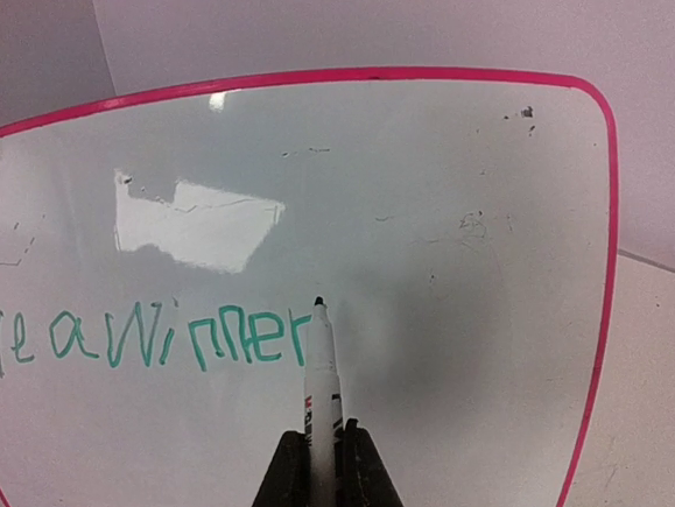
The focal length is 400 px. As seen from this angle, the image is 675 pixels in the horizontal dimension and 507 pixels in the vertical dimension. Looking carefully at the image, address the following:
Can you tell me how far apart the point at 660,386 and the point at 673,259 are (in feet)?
0.779

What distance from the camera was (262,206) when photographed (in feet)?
0.522

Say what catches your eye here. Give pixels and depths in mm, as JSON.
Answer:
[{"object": "marker", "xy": [322, 385], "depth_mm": 102}]

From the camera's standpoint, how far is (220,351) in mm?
171

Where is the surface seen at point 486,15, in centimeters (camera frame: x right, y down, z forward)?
(17.3, -27.0, 38.3)

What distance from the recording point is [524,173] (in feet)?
0.515

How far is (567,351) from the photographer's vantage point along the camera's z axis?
6.79 inches

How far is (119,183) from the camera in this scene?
0.514ft

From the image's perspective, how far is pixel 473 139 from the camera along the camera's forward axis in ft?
0.506

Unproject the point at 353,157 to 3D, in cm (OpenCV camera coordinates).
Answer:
(0.7, -3.8, 15.6)

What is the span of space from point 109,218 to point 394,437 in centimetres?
16.8

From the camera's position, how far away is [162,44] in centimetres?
60.6

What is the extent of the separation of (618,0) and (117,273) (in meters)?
0.510

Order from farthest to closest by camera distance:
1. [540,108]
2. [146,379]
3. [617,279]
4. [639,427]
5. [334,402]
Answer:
[617,279], [639,427], [146,379], [540,108], [334,402]

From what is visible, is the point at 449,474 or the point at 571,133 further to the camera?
the point at 449,474

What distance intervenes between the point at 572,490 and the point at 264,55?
64.9 centimetres

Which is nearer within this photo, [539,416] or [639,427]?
[539,416]

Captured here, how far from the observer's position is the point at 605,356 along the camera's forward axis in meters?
0.349
